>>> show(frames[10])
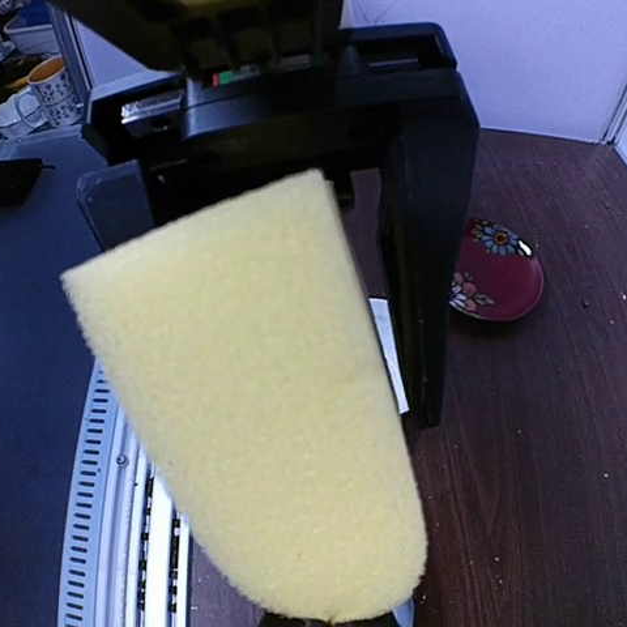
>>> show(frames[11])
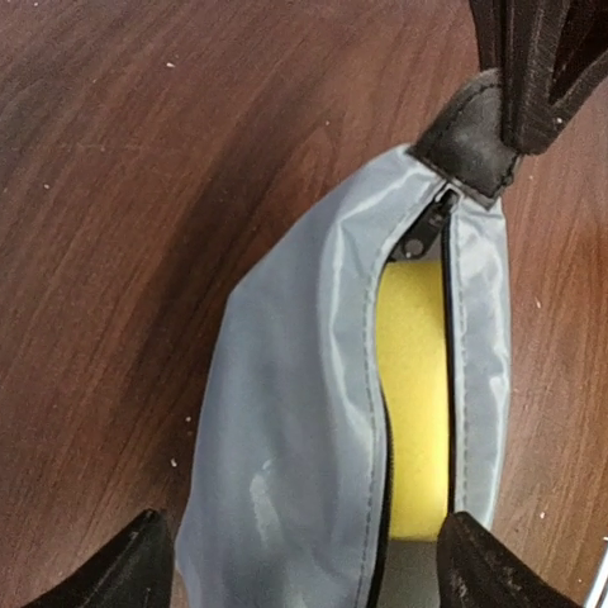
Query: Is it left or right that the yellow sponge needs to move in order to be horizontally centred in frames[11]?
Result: Left.
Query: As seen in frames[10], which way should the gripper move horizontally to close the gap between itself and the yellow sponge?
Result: Left.
